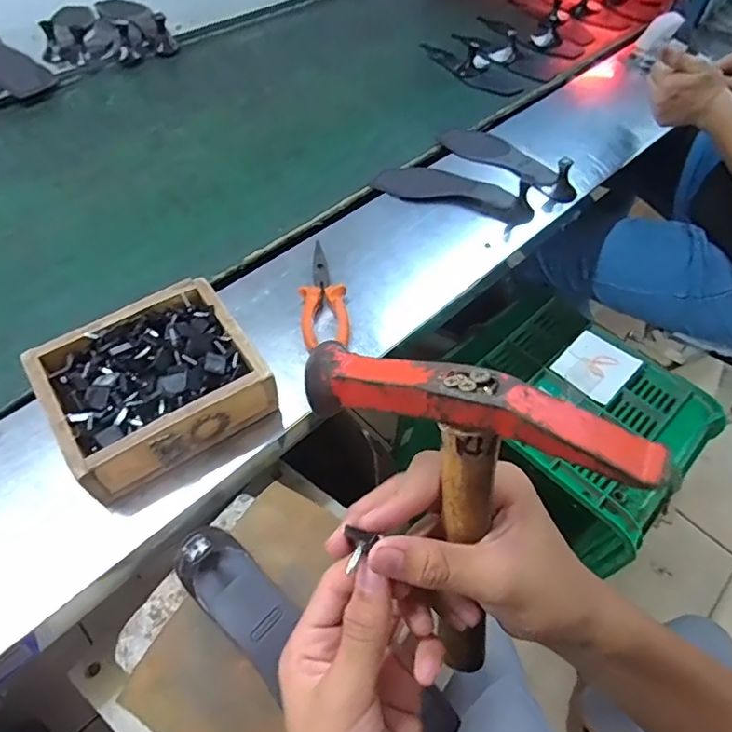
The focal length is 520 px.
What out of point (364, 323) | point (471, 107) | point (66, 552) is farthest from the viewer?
point (471, 107)

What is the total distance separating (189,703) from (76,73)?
0.974m

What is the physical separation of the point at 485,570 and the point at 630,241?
74.2cm

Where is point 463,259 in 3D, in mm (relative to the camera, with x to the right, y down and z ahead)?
(123, -134, 655)

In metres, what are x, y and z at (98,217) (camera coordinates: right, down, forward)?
(-0.356, -0.198, 0.693)

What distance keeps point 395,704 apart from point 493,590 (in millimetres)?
87

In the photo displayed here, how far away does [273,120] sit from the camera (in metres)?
0.866

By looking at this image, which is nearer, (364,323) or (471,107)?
(364,323)

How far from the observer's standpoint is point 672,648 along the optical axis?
0.914 feet

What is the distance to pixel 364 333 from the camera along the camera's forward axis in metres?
0.584

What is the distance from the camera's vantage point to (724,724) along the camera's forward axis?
284 millimetres

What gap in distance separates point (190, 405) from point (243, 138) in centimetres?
53.9

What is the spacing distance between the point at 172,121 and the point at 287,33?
0.386m

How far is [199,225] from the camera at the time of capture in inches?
27.06

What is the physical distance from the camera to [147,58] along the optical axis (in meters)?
0.953

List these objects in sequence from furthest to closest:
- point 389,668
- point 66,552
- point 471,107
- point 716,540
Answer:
point 716,540
point 471,107
point 66,552
point 389,668

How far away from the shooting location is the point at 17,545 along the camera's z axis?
0.435 metres

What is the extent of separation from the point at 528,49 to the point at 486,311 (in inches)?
20.48

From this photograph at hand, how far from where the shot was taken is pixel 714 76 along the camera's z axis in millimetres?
704

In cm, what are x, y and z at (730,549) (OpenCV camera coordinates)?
(87.4, 43.9, 124.1)

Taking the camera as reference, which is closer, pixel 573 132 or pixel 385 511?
pixel 385 511

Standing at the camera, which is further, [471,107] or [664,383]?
[471,107]

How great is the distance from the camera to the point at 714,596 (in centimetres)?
119.2
